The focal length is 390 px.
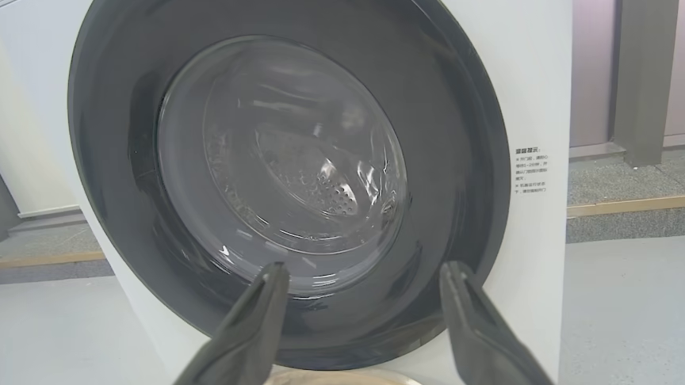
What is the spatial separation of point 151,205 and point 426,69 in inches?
14.57

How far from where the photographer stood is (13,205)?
69.09 inches

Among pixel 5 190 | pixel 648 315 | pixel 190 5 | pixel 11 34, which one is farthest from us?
pixel 5 190

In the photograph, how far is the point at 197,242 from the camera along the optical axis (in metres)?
0.515

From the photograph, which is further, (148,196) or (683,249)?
(683,249)

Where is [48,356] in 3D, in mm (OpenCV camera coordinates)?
(-782, 438, 1038)

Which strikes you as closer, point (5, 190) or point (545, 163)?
point (545, 163)

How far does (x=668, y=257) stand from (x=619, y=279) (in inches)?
6.28

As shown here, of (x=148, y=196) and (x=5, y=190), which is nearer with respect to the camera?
(x=148, y=196)

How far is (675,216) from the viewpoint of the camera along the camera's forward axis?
3.126 ft

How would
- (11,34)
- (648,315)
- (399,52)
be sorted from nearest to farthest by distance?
1. (399,52)
2. (11,34)
3. (648,315)

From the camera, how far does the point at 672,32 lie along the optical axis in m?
1.005

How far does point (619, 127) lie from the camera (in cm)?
121.0

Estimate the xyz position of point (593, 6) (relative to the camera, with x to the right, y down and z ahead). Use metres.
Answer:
(0.761, -0.566, 1.161)

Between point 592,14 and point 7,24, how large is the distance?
4.565 feet

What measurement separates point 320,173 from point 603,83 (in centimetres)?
120.0

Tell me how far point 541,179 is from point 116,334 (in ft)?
3.781

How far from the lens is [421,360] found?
1.627ft

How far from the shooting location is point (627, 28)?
1.119 m

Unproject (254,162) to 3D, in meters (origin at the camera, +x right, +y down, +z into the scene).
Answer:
(-0.106, -0.036, 0.482)

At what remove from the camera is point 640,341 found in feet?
2.242

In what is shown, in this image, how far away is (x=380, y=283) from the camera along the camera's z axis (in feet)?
1.466

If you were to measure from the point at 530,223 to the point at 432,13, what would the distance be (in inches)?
9.06
